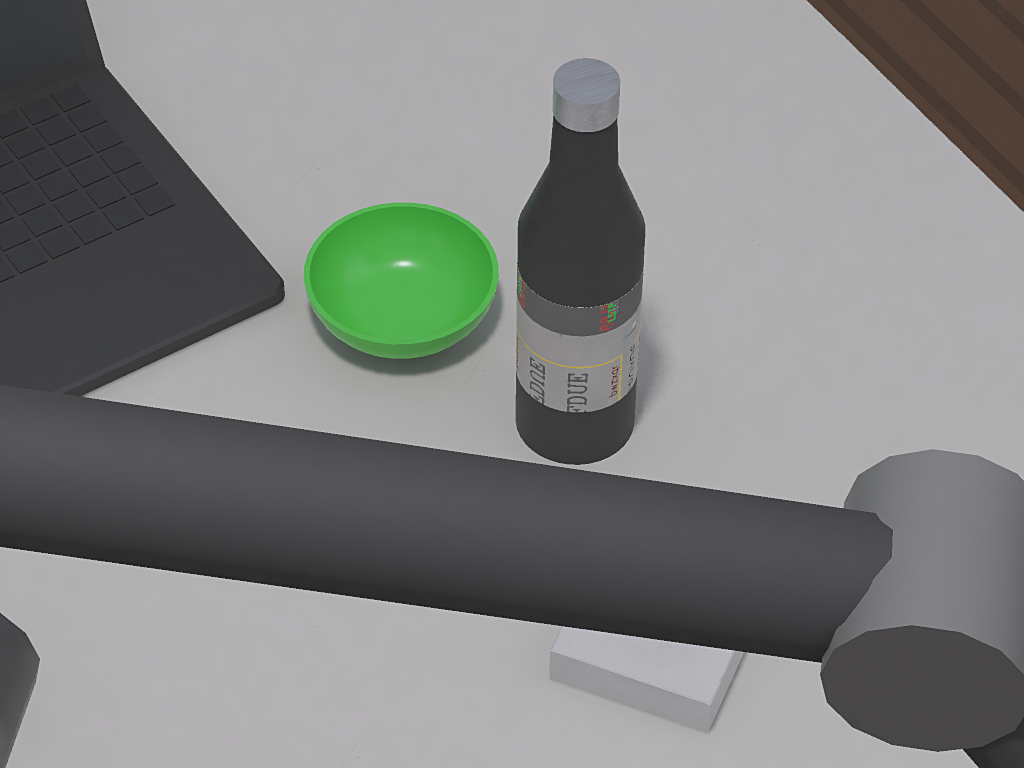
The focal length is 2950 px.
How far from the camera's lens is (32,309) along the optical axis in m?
1.515

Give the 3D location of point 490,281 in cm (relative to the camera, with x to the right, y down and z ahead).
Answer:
(-1.1, -5.2, 151.1)

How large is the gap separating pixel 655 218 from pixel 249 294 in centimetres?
22.3

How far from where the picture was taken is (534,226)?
1.363 metres

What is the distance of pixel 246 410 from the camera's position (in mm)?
1487

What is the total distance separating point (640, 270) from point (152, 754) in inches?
12.55

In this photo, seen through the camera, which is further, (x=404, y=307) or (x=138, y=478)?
(x=404, y=307)

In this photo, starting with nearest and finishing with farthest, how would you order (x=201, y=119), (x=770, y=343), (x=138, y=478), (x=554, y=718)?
(x=138, y=478), (x=554, y=718), (x=770, y=343), (x=201, y=119)

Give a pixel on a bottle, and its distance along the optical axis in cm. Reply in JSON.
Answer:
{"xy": [579, 280], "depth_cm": 136.5}

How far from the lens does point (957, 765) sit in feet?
4.427

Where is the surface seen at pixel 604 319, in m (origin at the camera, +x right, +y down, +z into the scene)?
(0.043, -0.030, 1.388)

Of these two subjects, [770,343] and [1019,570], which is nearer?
[1019,570]

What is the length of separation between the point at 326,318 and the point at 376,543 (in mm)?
485

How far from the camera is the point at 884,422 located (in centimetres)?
148.5

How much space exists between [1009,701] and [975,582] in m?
0.045

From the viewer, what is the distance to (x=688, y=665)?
1356 millimetres

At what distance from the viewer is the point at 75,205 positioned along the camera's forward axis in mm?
1564

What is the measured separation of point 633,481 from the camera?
103.6 centimetres
